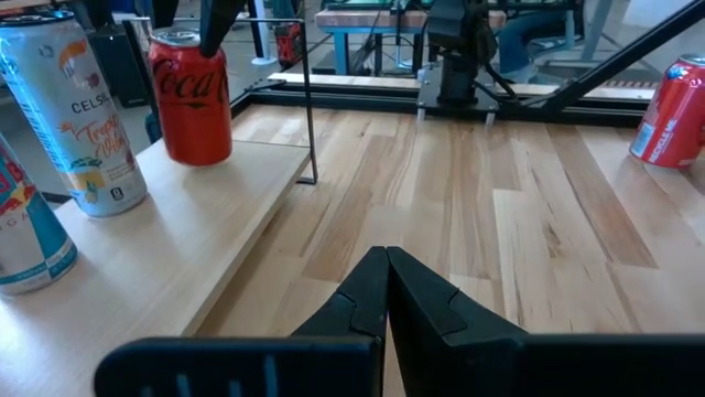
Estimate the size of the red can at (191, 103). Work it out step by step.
Physical size ≈ 12.3 cm
Edges: (184, 28), (197, 165)
Size in pixels = sqrt((197 - 184)^2 + (165 - 28)^2) = 138 px
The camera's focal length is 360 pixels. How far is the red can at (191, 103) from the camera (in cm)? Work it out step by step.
Distance = focal length * physical size / size in pixels = 360 * 12.3 / 138 = 32.1 cm
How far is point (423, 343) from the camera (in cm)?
6.8
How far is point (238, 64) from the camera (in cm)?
398.7
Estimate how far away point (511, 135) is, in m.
0.522
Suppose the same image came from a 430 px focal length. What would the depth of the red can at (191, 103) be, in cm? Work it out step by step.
Distance = focal length * physical size / size in pixels = 430 * 12.3 / 138 = 38.3 cm
